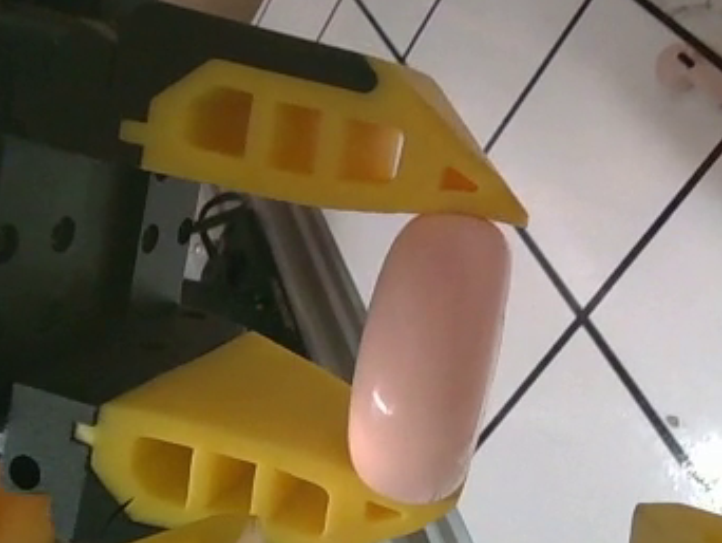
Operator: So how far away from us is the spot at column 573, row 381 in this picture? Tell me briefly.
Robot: 30.5 cm from the camera.
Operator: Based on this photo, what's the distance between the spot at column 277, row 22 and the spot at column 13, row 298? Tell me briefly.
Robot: Roughly 48.1 cm.
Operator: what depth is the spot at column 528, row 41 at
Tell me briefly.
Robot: It's about 36.1 cm away.
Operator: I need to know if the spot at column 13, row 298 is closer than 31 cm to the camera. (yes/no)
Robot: yes
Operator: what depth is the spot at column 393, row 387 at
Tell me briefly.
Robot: Its depth is about 12.7 cm.
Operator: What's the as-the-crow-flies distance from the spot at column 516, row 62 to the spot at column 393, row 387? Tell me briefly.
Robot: Roughly 27.1 cm in a straight line.
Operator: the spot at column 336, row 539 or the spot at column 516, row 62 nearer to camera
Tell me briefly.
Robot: The nearer one is the spot at column 336, row 539.
